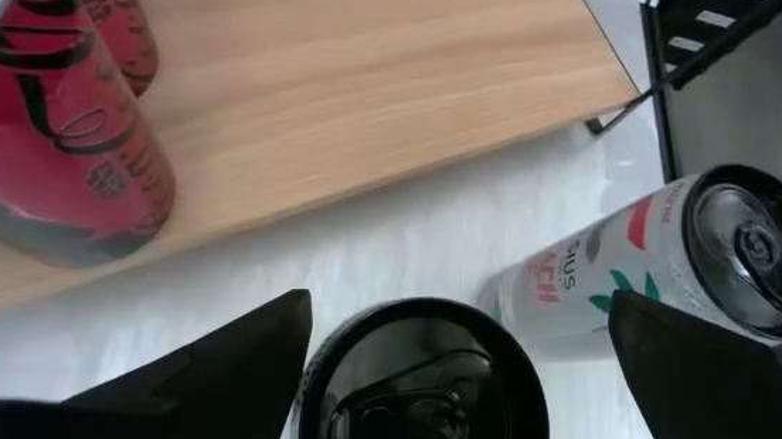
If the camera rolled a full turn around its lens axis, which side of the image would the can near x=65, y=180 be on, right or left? left
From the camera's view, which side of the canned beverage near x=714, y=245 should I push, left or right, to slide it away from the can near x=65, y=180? left
